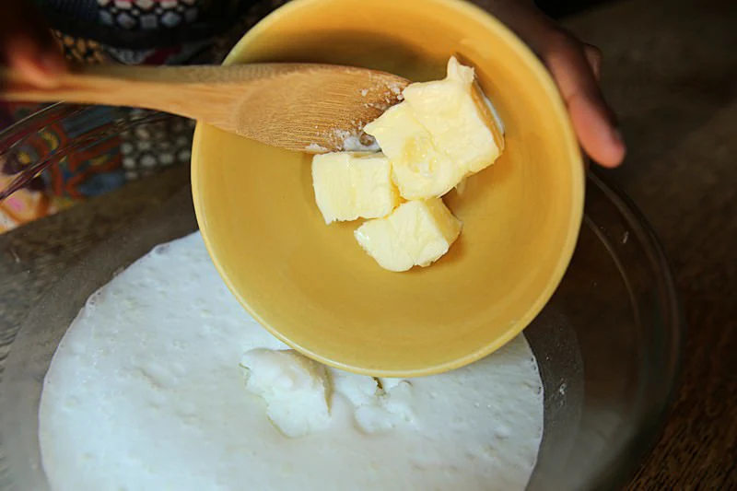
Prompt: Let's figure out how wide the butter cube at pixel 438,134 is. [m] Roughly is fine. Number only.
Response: 0.03

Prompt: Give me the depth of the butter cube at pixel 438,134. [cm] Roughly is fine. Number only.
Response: 36

